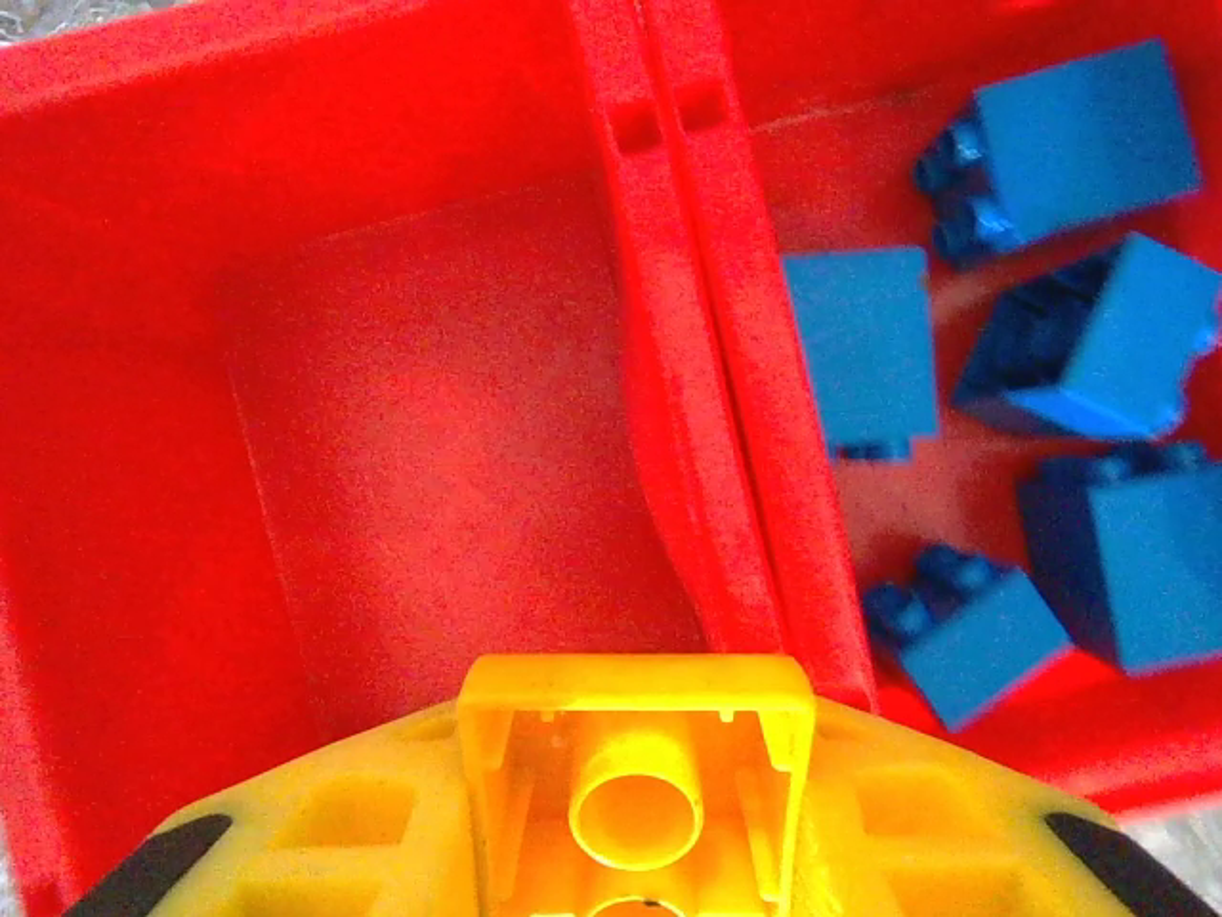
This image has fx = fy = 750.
I need the width of the blue brick at (1072,144). [inches] Approx. 1.3 in
